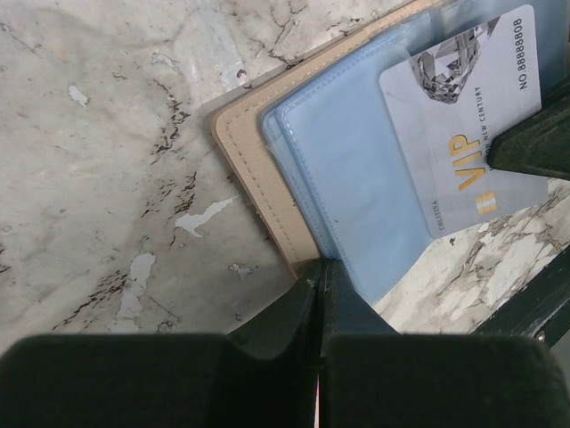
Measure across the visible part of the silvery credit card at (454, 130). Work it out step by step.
True size ~ 5.4 cm
Endpoints: (401, 149), (540, 101)
Apparent size = sqrt((540 - 401)**2 + (149 - 101)**2) = 147 px
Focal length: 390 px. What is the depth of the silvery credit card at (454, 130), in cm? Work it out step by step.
Distance from the camera = focal length * true size / apparent size = 390 * 5.4 / 147 = 14.3 cm
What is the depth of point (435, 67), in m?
0.131
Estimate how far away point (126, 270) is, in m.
0.111
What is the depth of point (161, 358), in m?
0.032
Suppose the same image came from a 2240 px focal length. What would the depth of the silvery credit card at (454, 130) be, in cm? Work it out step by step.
Distance from the camera = focal length * true size / apparent size = 2240 * 5.4 / 147 = 82.3 cm
